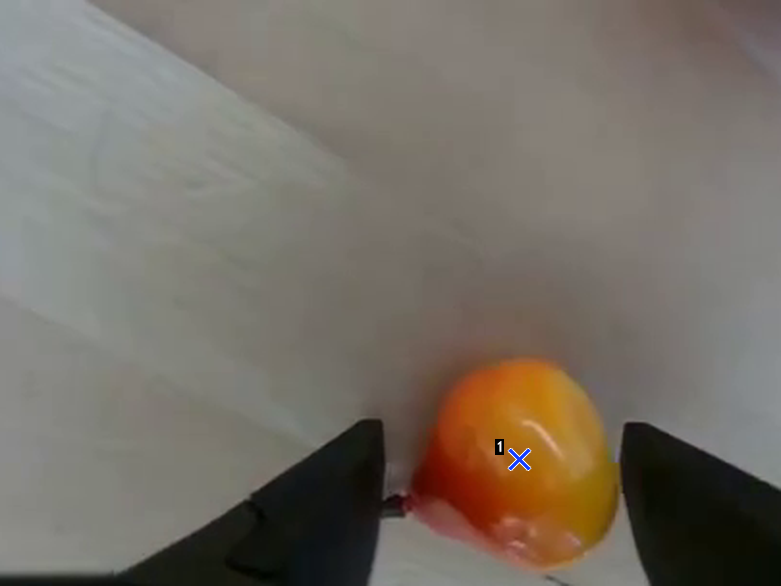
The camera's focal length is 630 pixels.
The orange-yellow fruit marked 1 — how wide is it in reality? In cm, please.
3 cm
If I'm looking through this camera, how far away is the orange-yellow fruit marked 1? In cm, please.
9 cm
